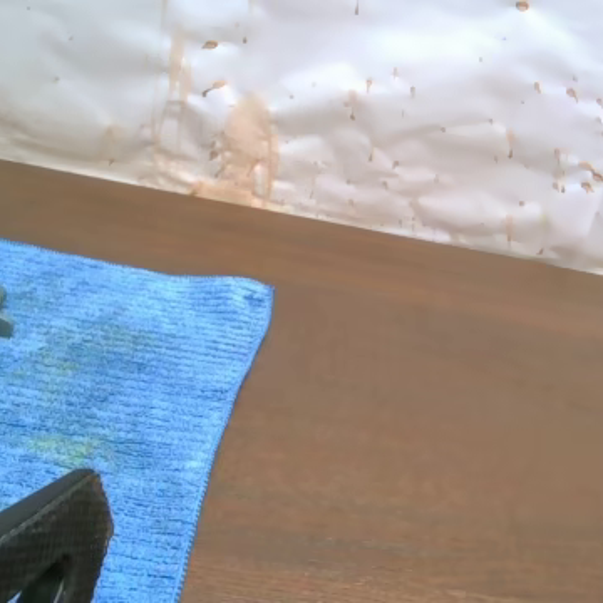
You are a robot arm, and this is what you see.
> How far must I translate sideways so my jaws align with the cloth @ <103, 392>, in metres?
0.161 metres left or so.
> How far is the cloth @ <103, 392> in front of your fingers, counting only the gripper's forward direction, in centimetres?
That'd be 18.8 centimetres.
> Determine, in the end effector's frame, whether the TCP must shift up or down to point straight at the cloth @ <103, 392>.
Move the gripper down.
